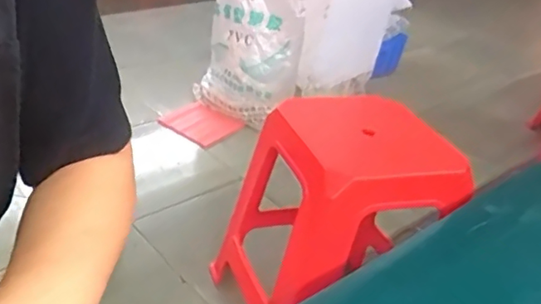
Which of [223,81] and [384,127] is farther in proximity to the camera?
[223,81]

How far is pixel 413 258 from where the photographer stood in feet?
1.25

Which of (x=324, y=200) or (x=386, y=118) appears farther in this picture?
(x=386, y=118)

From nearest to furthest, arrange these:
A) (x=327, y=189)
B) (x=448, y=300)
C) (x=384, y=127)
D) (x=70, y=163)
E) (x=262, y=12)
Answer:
1. (x=70, y=163)
2. (x=448, y=300)
3. (x=327, y=189)
4. (x=384, y=127)
5. (x=262, y=12)

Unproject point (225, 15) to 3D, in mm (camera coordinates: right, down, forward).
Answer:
(-150, -446, 1826)

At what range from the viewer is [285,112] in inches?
41.16

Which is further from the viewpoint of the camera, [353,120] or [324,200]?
[353,120]

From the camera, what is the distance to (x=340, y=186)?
36.19 inches

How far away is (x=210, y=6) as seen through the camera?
8.510 feet

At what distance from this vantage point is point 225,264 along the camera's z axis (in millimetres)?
1284

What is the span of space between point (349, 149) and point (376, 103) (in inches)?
6.41

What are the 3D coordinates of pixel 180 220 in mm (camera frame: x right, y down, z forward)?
(-233, 177, 1431)

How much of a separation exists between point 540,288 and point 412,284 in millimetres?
76

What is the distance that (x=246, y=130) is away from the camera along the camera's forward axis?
1859 millimetres

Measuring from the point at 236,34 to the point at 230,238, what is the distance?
0.82m

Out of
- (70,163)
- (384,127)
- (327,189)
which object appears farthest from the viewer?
(384,127)

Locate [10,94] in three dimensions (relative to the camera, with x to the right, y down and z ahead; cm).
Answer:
(-12.3, -2.7, 24.9)

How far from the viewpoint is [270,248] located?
1279mm

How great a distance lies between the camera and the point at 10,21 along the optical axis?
229 millimetres

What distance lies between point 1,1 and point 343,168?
2.424 feet

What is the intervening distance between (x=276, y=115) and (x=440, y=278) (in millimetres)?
708

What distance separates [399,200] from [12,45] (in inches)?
30.54

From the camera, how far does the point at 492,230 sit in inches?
16.69
